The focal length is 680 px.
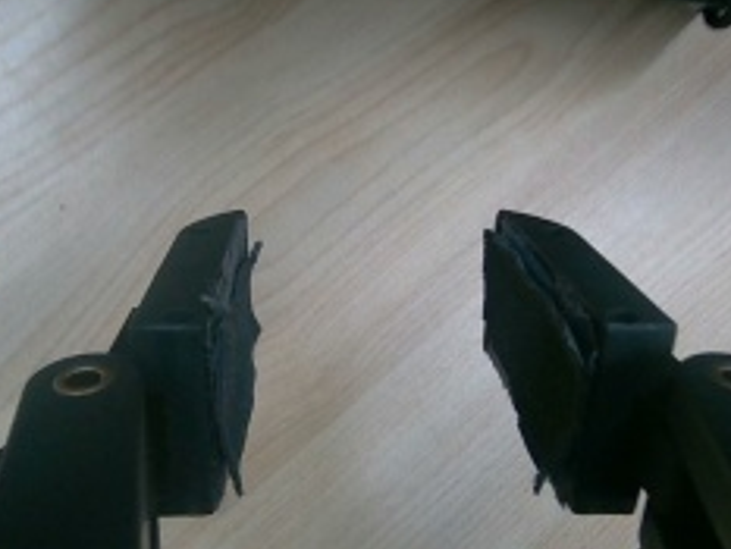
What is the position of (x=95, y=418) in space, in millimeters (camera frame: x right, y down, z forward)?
(-28, 15, 68)

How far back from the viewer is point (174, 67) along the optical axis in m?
0.17

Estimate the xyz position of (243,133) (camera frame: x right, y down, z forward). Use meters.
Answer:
(-0.032, -0.037, 0.177)

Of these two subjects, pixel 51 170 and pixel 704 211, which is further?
pixel 704 211

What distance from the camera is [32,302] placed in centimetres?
16.3

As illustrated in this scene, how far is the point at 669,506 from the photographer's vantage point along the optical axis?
76 mm

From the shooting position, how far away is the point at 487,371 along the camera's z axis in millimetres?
186

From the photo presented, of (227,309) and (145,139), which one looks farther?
(145,139)

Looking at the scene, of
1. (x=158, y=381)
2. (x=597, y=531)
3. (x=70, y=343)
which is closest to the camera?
(x=158, y=381)

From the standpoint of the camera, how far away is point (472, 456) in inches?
7.22

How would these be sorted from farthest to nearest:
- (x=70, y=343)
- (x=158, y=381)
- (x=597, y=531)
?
(x=597, y=531), (x=70, y=343), (x=158, y=381)

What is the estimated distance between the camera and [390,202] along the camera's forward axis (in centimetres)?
18.4

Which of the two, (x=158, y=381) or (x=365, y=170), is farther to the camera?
(x=365, y=170)

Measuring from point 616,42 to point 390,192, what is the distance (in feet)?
0.27

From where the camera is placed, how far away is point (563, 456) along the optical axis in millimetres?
86

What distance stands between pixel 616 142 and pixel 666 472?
0.14 metres

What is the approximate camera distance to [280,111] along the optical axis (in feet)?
0.59

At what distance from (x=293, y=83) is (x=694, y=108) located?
0.385 ft

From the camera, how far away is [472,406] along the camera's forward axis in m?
0.18

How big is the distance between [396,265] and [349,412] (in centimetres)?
4.1

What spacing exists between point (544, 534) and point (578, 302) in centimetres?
12.4

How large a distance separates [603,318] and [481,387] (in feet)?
0.36

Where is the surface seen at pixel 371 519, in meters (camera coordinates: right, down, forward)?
(0.001, 0.064, 0.177)
